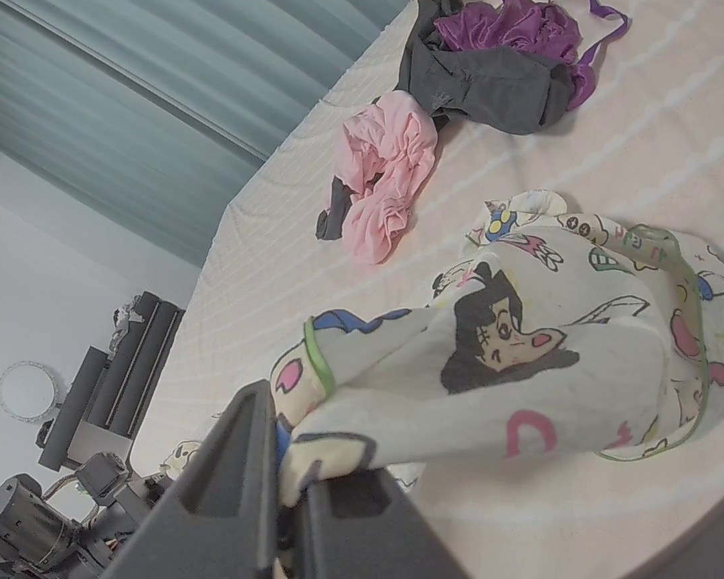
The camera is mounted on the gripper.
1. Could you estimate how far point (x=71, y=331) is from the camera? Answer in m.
Roughly 2.34 metres.
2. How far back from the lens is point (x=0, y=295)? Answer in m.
Roughly 1.93 metres.
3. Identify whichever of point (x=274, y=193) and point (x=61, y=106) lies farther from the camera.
Point (x=61, y=106).
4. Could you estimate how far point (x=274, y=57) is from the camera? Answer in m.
Roughly 1.38 metres.
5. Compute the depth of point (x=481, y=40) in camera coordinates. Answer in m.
Roughly 0.44 metres.
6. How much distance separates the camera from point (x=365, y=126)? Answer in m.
Roughly 0.58 metres.
